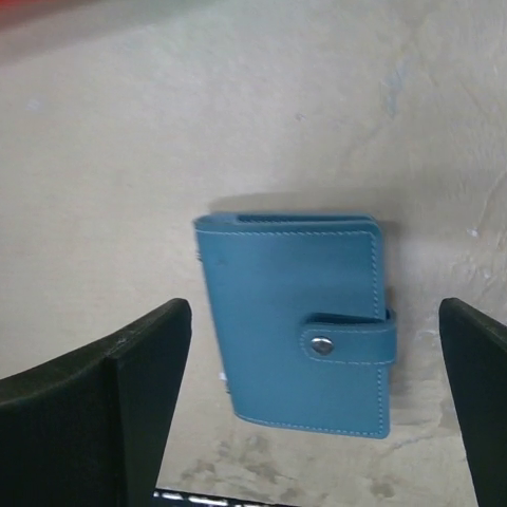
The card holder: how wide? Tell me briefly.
Best guess: 7.9 centimetres.
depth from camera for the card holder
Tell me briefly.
18.4 centimetres.
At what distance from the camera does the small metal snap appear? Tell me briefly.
Its depth is about 19.1 centimetres.
